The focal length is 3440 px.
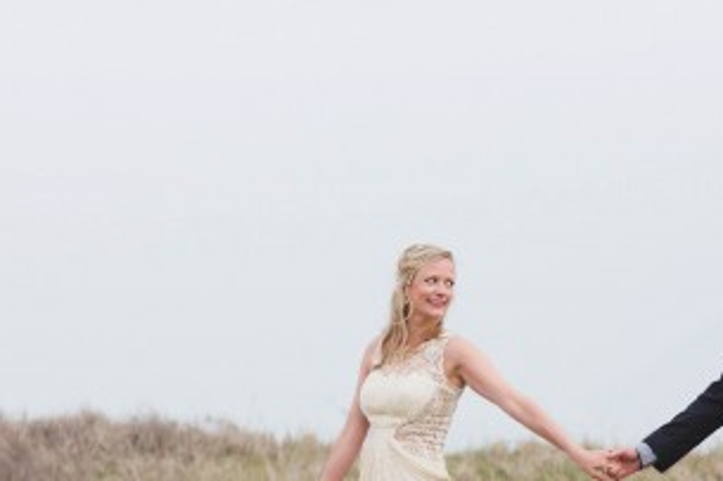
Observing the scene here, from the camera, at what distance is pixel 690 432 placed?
49.0 feet

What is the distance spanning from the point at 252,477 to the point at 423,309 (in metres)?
24.1

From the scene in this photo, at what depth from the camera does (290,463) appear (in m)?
40.6

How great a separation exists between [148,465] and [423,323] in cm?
2583

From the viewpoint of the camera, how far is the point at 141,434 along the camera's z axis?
43.5 meters

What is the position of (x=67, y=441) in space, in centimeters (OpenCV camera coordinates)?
(-359, 246, 4211)

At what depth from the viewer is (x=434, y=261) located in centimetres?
1458

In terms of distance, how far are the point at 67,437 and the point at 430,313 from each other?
93.6ft

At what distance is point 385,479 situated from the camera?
14.6 meters

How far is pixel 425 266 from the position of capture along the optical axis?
14.5m

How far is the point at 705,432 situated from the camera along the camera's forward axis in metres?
14.9

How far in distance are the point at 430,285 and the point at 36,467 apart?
963 inches

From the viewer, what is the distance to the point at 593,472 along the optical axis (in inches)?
611

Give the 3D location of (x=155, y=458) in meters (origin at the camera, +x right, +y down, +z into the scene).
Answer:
(-2.47, 2.61, 41.18)

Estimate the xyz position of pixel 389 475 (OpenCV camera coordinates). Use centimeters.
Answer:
(12, 100, 1461)

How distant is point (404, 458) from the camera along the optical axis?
14.6 metres

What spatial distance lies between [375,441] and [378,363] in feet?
1.20

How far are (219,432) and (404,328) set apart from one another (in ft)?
97.1
